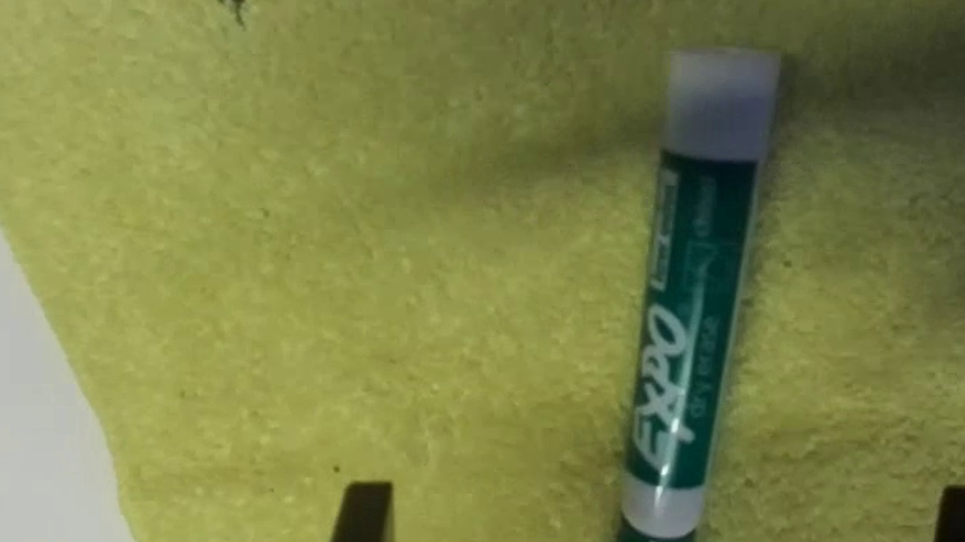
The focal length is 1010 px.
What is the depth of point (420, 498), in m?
0.236
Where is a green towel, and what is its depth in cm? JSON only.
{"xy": [298, 85], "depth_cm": 20.3}
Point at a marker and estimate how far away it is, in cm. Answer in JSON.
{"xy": [720, 79], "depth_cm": 17.8}
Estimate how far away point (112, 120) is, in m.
0.217
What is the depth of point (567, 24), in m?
0.185
